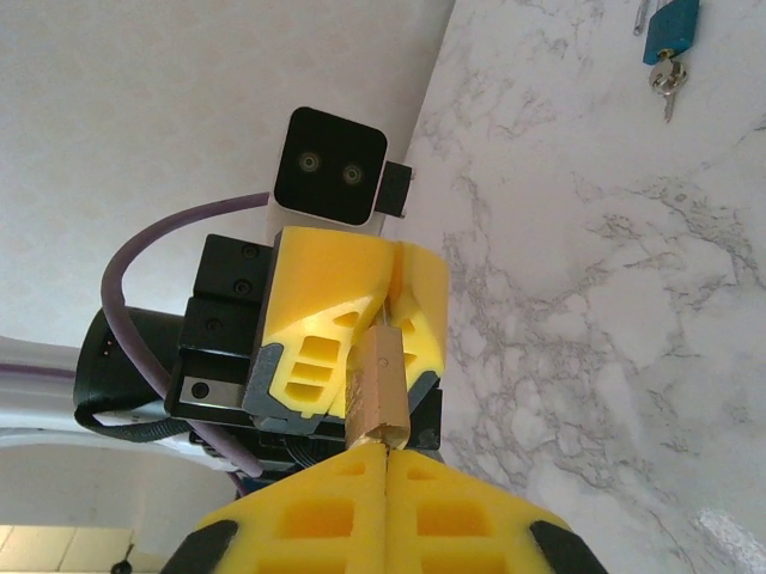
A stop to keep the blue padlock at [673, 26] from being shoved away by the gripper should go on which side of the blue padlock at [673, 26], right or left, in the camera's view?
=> right
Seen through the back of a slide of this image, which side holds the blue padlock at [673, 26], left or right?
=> left
